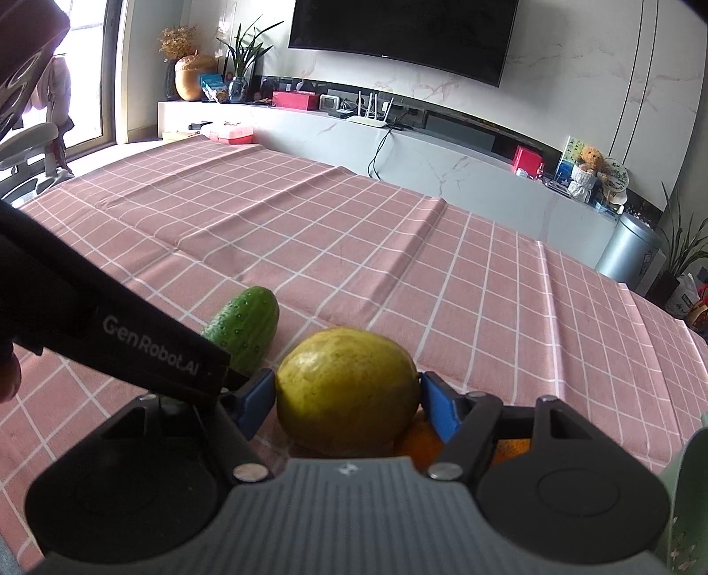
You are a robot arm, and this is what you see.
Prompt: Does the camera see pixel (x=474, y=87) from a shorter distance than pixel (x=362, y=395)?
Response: nope

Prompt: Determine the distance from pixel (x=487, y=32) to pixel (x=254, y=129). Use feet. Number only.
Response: 4.6

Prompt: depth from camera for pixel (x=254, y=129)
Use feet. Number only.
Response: 5.6

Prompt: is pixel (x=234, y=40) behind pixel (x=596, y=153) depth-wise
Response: yep

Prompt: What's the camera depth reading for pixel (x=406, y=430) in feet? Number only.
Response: 0.4

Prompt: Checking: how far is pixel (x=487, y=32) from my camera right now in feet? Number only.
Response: 3.6

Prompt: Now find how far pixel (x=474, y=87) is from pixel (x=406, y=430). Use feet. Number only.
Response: 5.9

